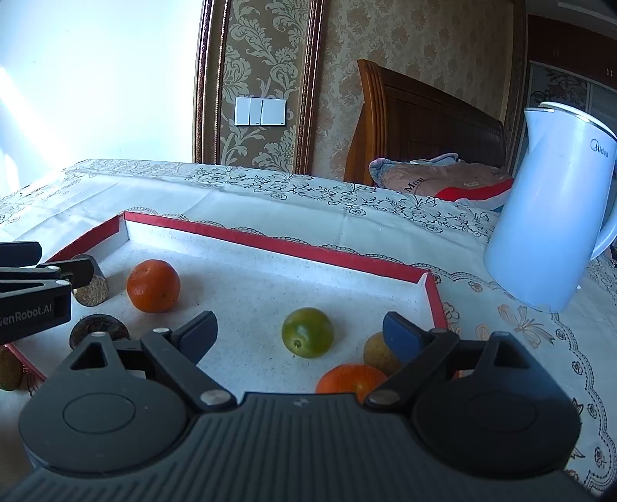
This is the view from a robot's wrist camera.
To carry the green fruit located at (307, 331) over to the light blue kettle, should the arm head toward the left side of the frame?
=> no
Which way should a wrist camera swing, left or right, to re-center its view from the light blue kettle to the green fruit located at (307, 331)?
=> left
Stitching this image onto the left end of a panorama, would the wooden headboard located at (408, 119) sit nearer the stitch line than the far edge?
=> yes
Turn the image a quarter turn anticlockwise: which of the small tan fruit located at (378, 356) or the light blue kettle is then nearer the right-hand edge?
=> the small tan fruit
If the photo were flipped upside down, which of the light blue kettle or the small tan fruit located at (378, 356) would end up nearer the top edge?
=> the small tan fruit
